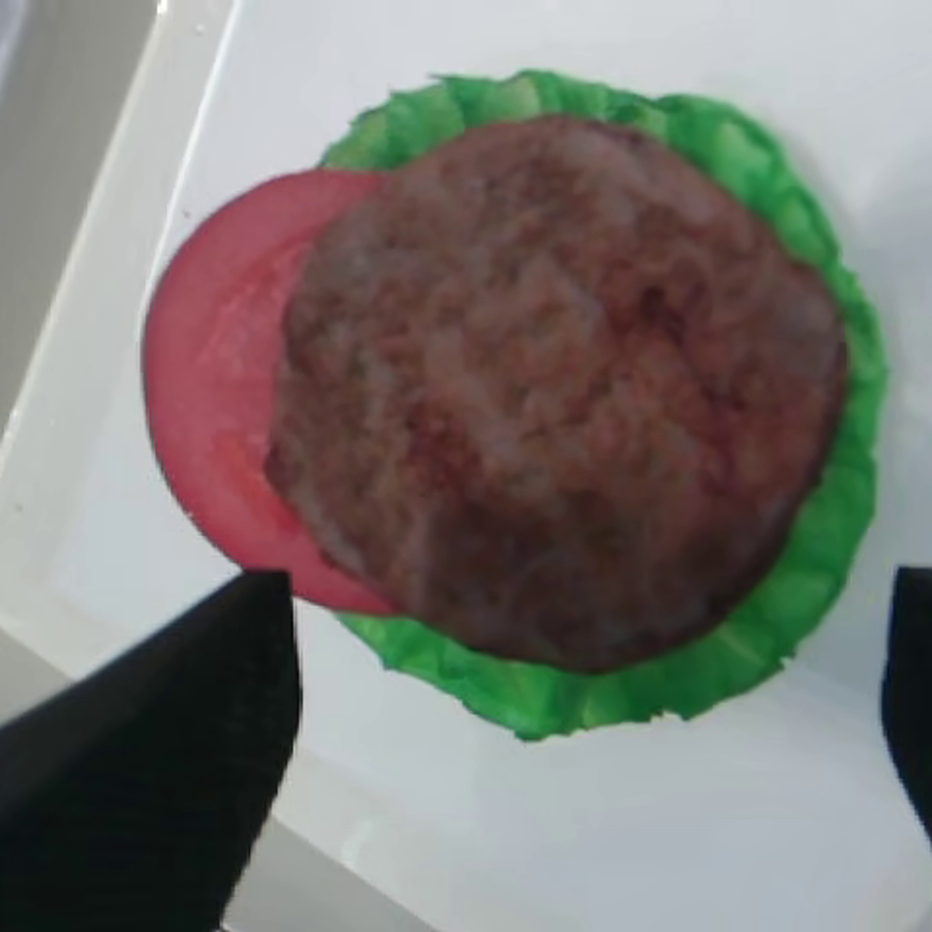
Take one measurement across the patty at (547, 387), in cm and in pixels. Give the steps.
Actual size ≈ 8.9 cm
Edges: (324, 231), (777, 549)
Apparent size = √((777 - 324)² + (549 - 231)²) = 553 px
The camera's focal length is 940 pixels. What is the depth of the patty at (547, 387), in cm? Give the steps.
Depth = focal length · actual size / apparent size = 940 · 8.9 / 553 = 15.1 cm
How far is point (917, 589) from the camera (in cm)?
11.1
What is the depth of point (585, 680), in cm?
17.6
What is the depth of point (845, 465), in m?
0.16
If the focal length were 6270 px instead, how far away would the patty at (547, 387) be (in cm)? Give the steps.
Depth = focal length · actual size / apparent size = 6270 · 8.9 / 553 = 100.9 cm
